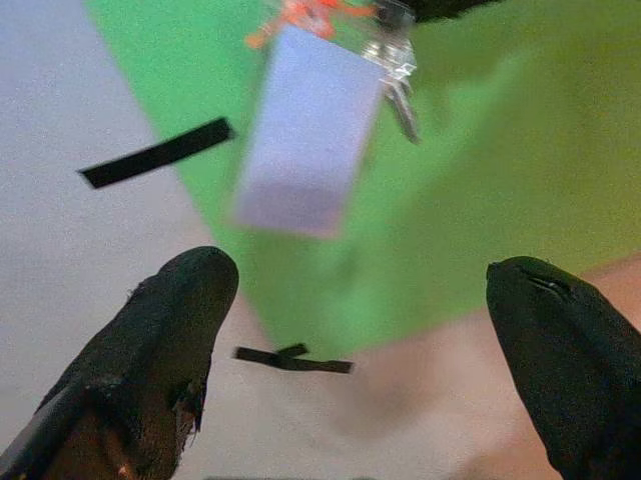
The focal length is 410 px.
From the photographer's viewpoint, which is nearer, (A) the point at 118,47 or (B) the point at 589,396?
(B) the point at 589,396

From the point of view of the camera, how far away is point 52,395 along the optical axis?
0.06m

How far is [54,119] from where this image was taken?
279 millimetres

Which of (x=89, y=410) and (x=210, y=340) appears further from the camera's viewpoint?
(x=210, y=340)

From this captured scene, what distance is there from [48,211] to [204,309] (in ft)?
0.97

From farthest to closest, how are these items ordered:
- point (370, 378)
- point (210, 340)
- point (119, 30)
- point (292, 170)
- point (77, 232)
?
point (370, 378)
point (77, 232)
point (119, 30)
point (292, 170)
point (210, 340)

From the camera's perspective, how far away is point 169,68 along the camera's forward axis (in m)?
0.27

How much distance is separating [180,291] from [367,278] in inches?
12.48

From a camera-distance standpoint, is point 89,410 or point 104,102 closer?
point 89,410

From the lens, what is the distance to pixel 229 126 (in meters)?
0.30

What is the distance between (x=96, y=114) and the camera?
28.2 cm

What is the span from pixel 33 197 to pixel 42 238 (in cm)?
3.5

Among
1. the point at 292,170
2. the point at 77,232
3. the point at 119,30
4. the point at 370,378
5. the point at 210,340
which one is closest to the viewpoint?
the point at 210,340

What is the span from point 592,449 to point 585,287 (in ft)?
0.10

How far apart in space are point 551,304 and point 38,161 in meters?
0.33

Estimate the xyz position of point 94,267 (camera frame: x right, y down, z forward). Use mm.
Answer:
(-189, 23, 339)

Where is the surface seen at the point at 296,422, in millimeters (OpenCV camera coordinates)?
(-30, 214, 481)

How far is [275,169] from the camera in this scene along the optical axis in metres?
0.17

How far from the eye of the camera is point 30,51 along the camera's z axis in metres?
0.26

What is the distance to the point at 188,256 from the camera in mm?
92

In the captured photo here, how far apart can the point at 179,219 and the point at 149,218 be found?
2.3 cm

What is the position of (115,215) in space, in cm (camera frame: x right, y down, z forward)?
(-16.1, -1.9, 32.0)

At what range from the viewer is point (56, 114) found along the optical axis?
0.28m
